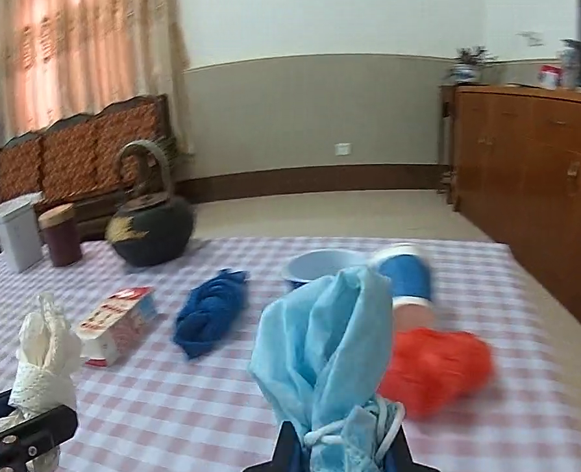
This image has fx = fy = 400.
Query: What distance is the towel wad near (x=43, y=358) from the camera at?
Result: approximately 0.2 m
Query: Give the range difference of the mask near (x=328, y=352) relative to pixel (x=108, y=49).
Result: approximately -2.4 m
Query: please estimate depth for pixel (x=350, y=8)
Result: approximately 2.4 m
